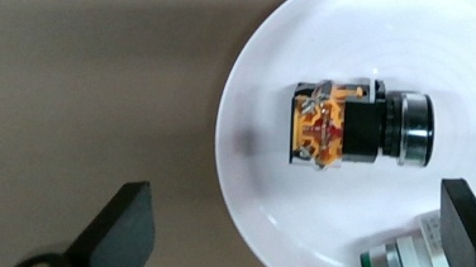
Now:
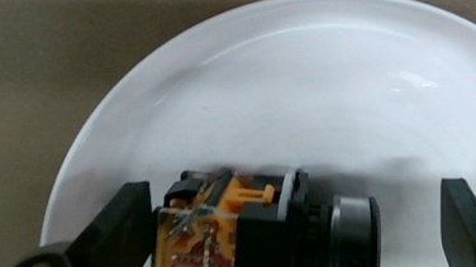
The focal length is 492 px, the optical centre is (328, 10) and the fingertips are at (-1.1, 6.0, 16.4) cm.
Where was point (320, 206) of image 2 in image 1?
[393, 99]
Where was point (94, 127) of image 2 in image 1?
[243, 56]
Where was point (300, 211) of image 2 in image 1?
[382, 101]
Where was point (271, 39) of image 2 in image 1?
out of view
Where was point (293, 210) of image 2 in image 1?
[378, 99]
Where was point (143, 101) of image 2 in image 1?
[272, 38]
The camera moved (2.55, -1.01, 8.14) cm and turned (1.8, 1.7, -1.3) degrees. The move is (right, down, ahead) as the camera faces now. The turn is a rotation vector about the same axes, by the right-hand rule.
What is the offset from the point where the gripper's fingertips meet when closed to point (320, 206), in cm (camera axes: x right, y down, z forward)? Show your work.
Same point in image 1: (393, 99)
Lens distortion: small
Without the rotation = (393, 99) rotated by (-1.8, -1.7, 1.3) degrees = (376, 116)
Parallax in y = 116 - 206 = -90 px
Pixels from centre = 116 - 10 = 106 px
Depth = (focal length × move down - pixels from centre × move ahead) / parallax = (492 × (-1.01) - 106 × 8.14) / (-90) = (-496.92 - 862.84) / (-90) = -1359.76 / (-90) = 15.1 cm
Right of the camera = (x - centre x) × depth / focal length = (320 - 328) × 15.1 / 492 = -0.2 cm
Down from the camera = (y - centre y) × depth / focal length = (206 - 10) × 15.1 / 492 = 6.0 cm
Offset = (right, down, depth) - fingertips = (-0.2, 6.0, 15.1) - (-1.1, 6.0, 16.4) = (0.9, 0.0, -1.3) cm
Is that point where the fingertips would close? yes
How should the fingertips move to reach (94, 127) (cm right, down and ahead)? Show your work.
Same point in image 1: (243, 56)
Lens distortion: small
Without the rotation = (243, 56) rotated by (-1.8, -1.7, 1.3) degrees = (226, 70)
Parallax in x = 226 - 94 = 132 px
Pixels from centre = 226 - 328 = -102 px
Depth = (focal length × move right - pixels from centre × move ahead) / parallax = (492 × 2.55 - (-102) × 8.14) / 132 = (1254.6 - (-830.28)) / 132 = 2084.88 / 132 = 15.8 cm
Right of the camera = (x - centre x) × depth / focal length = (94 - 328) × 15.8 / 492 = -7.5 cm
Down from the camera = (y - centre y) × depth / focal length = (127 - 10) × 15.8 / 492 = 3.8 cm
Offset = (right, down, depth) - fingertips = (-7.5, 3.8, 15.8) - (-1.1, 6.0, 16.4) = (-6.4, -2.2, -0.6) cm
Is that point where the fingertips would close? no
